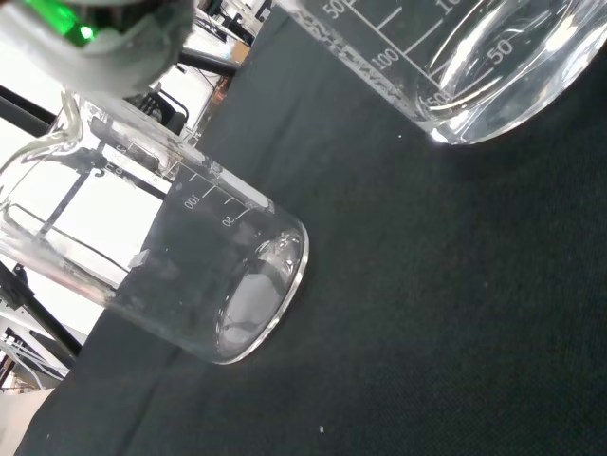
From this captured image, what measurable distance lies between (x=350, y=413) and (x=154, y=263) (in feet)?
0.28

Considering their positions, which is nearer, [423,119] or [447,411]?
[447,411]

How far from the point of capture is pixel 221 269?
0.671 ft

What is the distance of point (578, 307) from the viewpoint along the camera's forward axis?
10.5 centimetres

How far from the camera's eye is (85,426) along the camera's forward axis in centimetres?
31.9

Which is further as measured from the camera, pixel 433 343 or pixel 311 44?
pixel 311 44

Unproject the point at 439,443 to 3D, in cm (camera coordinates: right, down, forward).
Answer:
(2.6, 4.2, 11.3)

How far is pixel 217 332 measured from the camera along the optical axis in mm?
207

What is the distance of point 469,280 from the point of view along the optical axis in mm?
133

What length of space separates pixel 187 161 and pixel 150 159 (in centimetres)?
1.3

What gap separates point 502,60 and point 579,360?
0.08 metres

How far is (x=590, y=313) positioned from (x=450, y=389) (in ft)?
0.10

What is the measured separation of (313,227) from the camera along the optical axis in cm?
22.3

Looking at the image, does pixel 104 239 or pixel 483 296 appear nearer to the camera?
pixel 483 296

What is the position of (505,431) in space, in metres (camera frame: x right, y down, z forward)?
(0.035, 0.036, 0.103)

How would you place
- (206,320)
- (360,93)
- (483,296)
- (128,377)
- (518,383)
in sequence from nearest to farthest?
(518,383), (483,296), (206,320), (360,93), (128,377)

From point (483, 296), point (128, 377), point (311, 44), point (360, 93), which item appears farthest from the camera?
point (311, 44)

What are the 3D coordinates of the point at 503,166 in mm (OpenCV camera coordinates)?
(49, -16, 146)

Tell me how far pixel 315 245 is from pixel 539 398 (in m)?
0.12

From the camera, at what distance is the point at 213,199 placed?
0.658ft

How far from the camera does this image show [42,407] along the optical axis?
437 mm

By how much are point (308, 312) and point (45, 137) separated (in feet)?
0.31

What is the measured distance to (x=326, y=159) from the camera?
254 mm
